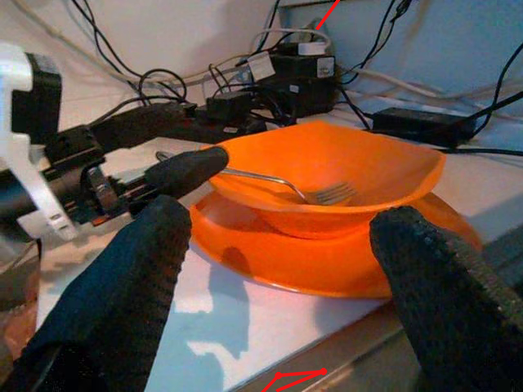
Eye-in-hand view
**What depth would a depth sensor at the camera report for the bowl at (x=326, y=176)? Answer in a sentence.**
It's 33.8cm away.

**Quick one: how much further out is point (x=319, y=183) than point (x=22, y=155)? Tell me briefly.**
Just about 17.9cm.

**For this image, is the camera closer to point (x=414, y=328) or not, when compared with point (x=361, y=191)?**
Yep.

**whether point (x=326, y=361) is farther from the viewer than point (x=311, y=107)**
Nope.

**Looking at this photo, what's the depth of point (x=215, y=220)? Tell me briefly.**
28.9cm, roughly.

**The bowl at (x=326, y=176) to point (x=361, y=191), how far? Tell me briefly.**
Approximately 4.4cm.

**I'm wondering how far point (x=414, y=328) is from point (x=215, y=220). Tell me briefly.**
Around 22.4cm.

